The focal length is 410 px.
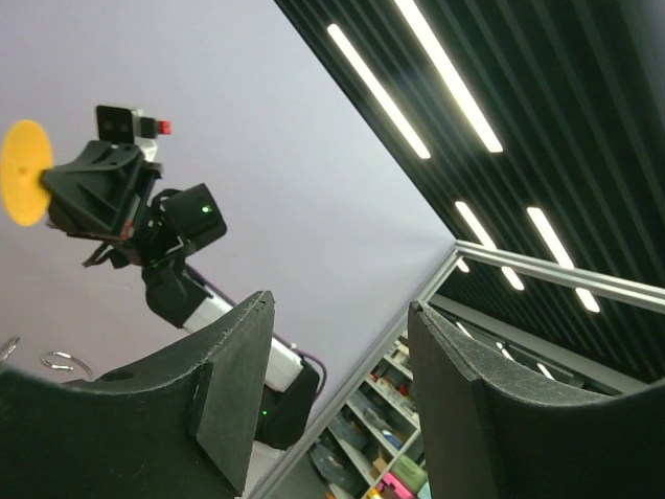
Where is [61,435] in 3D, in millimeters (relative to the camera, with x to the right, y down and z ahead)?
(-28, 19, 43)

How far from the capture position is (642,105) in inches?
64.41

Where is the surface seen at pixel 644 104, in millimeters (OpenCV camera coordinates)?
(1273, -593, 1626)

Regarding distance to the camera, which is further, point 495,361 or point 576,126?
point 576,126

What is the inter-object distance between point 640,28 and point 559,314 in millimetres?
2895

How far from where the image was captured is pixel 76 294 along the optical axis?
0.751m

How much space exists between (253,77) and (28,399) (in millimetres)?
846

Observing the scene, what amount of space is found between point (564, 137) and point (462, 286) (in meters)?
2.917

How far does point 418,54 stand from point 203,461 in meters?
2.662

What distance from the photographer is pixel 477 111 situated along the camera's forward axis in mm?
2271

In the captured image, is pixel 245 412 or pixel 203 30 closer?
pixel 245 412

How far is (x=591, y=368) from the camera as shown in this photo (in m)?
3.861

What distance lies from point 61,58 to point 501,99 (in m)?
2.047

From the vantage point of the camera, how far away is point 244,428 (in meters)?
0.107

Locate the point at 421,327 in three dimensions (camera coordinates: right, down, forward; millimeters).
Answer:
(25, 22, 115)

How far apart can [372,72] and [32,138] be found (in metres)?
2.840

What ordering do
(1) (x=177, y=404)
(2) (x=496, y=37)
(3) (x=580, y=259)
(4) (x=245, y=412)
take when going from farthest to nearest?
(3) (x=580, y=259)
(2) (x=496, y=37)
(4) (x=245, y=412)
(1) (x=177, y=404)

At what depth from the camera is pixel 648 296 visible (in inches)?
26.35

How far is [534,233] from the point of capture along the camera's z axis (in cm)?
296.6

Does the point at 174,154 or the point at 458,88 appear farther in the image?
the point at 458,88

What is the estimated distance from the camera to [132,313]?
79.6 centimetres

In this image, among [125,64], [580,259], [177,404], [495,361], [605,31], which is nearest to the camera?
[177,404]

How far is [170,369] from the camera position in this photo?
0.253 feet
